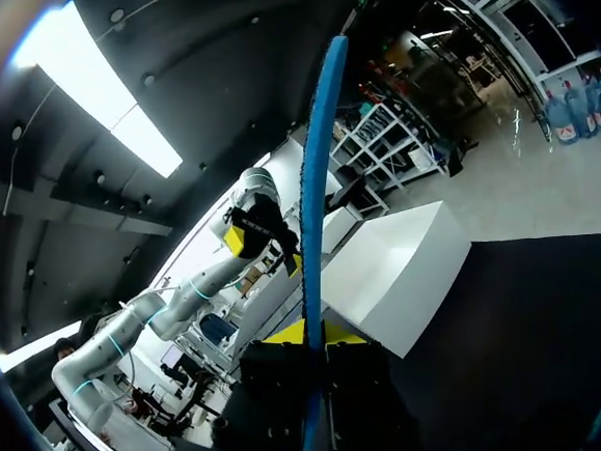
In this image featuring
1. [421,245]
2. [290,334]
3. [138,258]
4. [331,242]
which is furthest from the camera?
[138,258]

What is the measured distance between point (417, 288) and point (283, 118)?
17.269ft

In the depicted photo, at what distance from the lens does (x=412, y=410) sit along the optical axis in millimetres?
216

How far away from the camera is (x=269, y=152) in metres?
4.808

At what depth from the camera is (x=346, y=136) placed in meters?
3.951

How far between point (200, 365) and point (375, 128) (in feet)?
13.115

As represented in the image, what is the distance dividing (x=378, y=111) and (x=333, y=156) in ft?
6.833

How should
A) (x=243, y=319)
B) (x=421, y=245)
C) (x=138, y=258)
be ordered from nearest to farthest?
1. (x=421, y=245)
2. (x=243, y=319)
3. (x=138, y=258)

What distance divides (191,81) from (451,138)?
12.392 ft

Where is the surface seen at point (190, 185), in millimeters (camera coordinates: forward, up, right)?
(4455, 945, -2499)

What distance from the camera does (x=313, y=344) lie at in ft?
0.285

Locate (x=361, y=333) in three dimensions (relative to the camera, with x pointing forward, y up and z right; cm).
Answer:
(49.9, -27.9, 15.6)

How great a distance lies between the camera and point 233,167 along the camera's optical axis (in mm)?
4645

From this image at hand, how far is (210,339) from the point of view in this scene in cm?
293.4

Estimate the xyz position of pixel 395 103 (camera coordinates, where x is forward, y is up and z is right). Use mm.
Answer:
(2476, 1733, 1280)

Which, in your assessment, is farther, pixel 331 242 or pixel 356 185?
pixel 356 185

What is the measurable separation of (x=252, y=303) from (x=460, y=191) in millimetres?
2685

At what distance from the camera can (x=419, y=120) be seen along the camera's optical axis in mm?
2501

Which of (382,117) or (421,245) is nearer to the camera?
(421,245)

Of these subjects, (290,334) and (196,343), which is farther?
(196,343)

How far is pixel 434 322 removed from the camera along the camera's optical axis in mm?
334

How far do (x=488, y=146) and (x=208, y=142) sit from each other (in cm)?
470.7

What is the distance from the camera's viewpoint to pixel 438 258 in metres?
0.358
